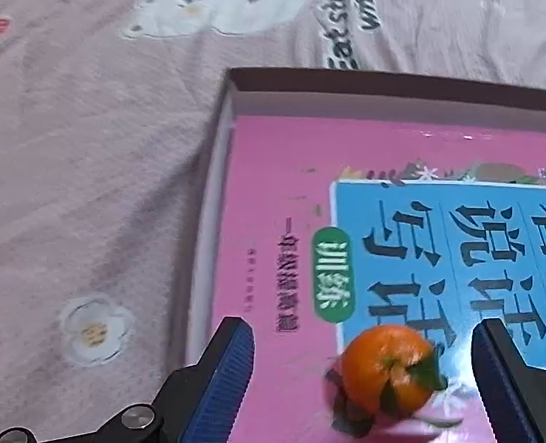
For this image, determine the depth of the point at x=194, y=78. Round it.
0.29 m
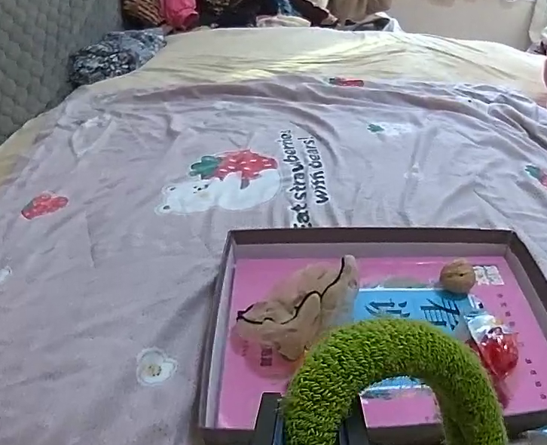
For this image, determine the depth of the point at x=77, y=5. Round it.
1.23 m
